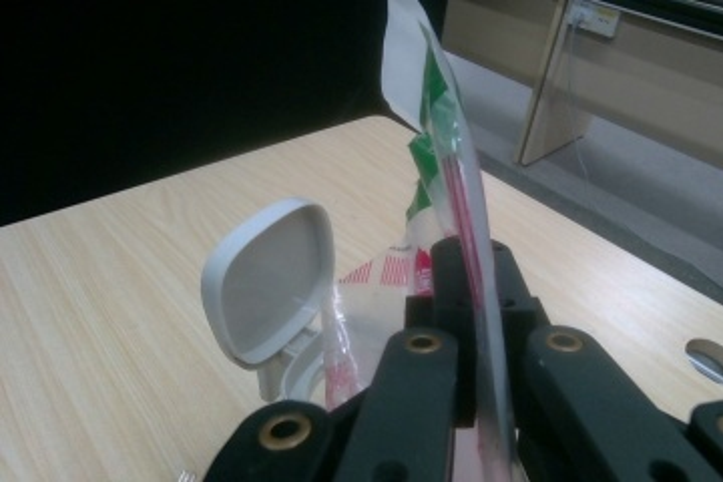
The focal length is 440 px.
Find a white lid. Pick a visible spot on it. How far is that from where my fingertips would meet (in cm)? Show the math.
Where the fingertips would meet: at (459, 266), depth ~ 11.2 cm
White lid: at (268, 274), depth ~ 20.5 cm
Ahead = object depth - fingertip depth = 20.5 - 11.2 = 9.3 cm
Right of the fingertips ~ -8.2 cm
Down from the fingertips ~ 0.9 cm
Total distance = sqrt(ahead**2 + right**2 + down**2) = sqrt(9.3**2 + (-8.2)**2 + 0.9**2) = 12.4 cm
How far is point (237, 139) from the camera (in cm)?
84.2
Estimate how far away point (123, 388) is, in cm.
30.7
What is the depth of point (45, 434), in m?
0.279
